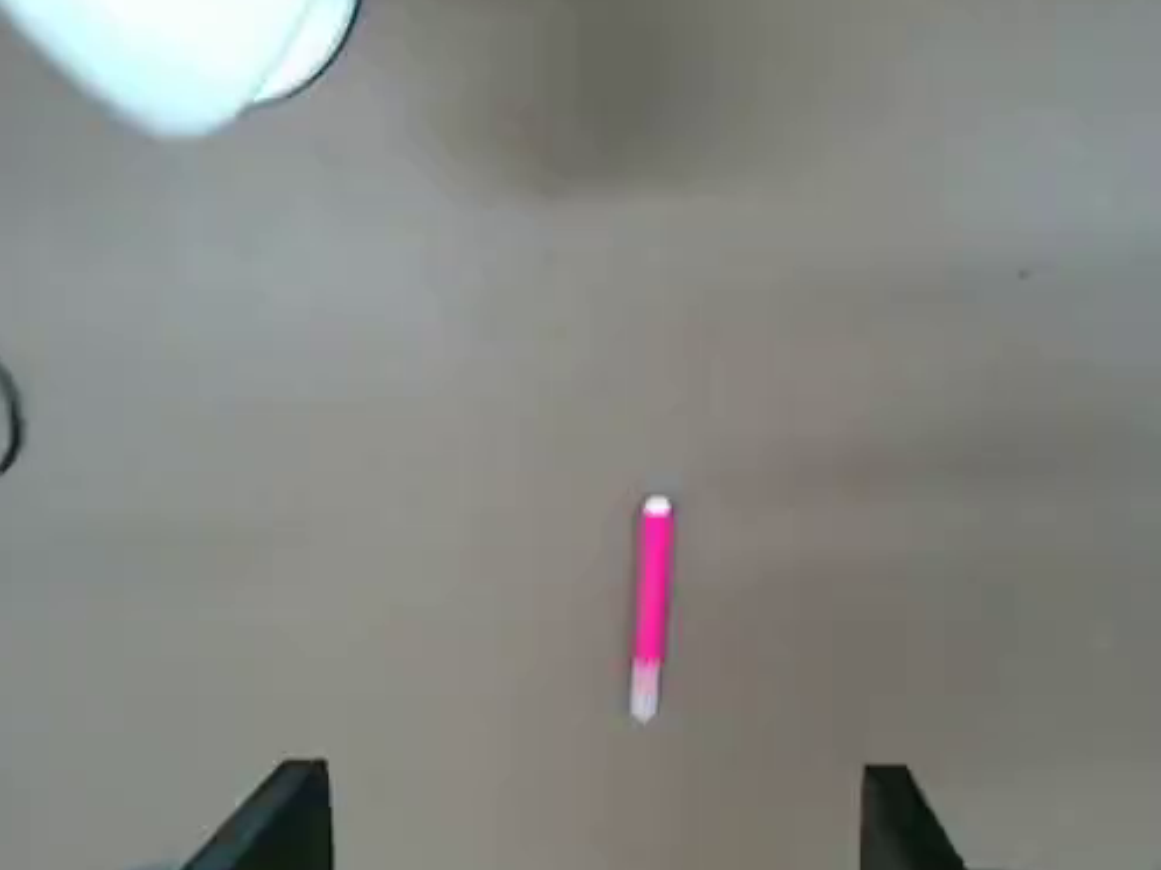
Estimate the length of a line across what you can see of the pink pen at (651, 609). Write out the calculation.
True size ≈ 13.8 cm
Edges: (646, 722), (657, 496)
Size in the image = sqrt((657 - 646)^2 + (722 - 496)^2) = 226 px
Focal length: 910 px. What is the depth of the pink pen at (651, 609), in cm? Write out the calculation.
Distance from the camera = focal length * true size / size in the image = 910 * 13.8 / 226 = 55.6 cm
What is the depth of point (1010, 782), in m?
0.555
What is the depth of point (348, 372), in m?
0.497
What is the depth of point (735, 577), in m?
0.523
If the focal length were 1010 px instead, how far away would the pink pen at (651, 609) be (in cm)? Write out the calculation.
Distance from the camera = focal length * true size / size in the image = 1010 * 13.8 / 226 = 61.7 cm
